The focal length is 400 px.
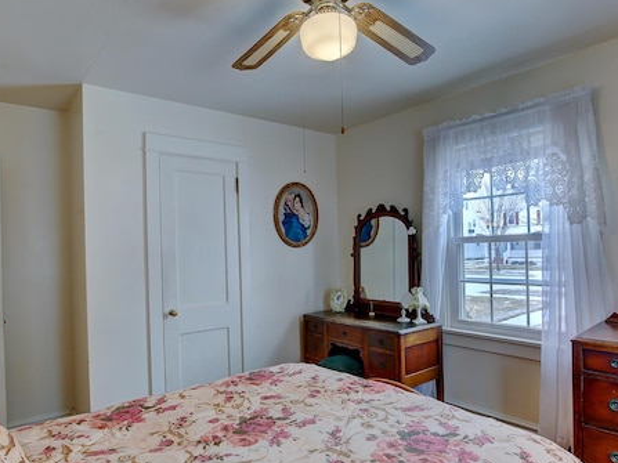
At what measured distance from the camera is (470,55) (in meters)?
2.42

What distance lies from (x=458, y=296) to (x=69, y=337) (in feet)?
9.76

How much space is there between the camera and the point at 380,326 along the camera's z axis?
9.59ft

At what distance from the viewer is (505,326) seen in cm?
272

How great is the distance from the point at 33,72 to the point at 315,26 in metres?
1.94

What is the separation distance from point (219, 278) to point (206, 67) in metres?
1.55

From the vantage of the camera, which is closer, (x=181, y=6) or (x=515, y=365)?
(x=181, y=6)

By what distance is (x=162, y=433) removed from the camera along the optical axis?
1305 mm

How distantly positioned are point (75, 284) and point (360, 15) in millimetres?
2689

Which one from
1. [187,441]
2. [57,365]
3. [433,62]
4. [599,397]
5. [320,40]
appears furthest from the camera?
[57,365]

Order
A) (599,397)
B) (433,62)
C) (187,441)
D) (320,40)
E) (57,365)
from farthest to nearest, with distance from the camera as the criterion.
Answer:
(57,365)
(433,62)
(599,397)
(320,40)
(187,441)

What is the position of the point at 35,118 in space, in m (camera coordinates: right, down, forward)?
(-2.00, -0.82, 3.05)

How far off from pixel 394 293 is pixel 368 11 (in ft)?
7.61

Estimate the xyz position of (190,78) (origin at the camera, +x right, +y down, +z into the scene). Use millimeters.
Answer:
(-761, -982, 2668)

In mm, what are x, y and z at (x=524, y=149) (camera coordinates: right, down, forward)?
(1374, -513, 2544)

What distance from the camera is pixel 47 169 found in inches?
121

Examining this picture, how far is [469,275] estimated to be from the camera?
9.72ft

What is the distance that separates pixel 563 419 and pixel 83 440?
2.46 metres

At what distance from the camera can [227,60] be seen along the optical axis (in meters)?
2.43

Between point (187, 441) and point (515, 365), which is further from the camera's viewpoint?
point (515, 365)

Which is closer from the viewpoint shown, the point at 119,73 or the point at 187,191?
the point at 119,73

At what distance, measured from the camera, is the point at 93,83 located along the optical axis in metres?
2.70

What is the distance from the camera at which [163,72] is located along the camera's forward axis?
2.58 metres
